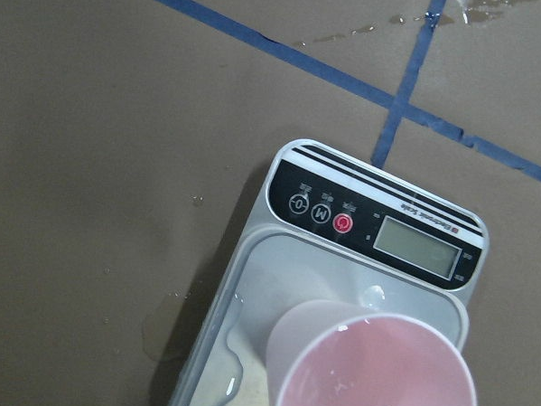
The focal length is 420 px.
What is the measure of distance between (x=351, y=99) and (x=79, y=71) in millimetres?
168

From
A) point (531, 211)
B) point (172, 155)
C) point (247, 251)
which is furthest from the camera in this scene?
point (531, 211)

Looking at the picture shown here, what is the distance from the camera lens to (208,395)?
229mm

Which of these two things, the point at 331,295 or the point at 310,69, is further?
the point at 310,69

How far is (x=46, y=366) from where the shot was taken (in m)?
0.243

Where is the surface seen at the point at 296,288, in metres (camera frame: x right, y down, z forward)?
(0.015, 0.048, 0.235)

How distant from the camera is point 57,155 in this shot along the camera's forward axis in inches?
9.69

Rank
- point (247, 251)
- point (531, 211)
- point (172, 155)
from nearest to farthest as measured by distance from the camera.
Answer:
point (247, 251) < point (172, 155) < point (531, 211)

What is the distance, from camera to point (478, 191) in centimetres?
28.6

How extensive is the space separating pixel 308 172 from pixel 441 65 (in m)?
0.124

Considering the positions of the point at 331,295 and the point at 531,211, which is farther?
the point at 531,211

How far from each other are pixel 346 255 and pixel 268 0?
16.6 centimetres

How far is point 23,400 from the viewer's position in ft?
0.788

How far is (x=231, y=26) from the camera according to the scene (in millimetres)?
263

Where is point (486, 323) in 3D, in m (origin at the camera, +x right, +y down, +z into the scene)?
(0.147, 0.082, 0.286)

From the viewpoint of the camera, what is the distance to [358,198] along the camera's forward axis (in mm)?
252

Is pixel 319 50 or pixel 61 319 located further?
pixel 319 50

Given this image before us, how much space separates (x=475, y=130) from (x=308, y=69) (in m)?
0.122

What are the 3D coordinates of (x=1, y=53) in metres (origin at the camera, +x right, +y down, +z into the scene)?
(-0.156, -0.086, 0.242)

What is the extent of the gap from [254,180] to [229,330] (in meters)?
0.091

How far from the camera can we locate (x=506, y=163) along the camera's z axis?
29.0cm

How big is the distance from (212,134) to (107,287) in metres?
0.111

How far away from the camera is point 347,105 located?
0.273 m
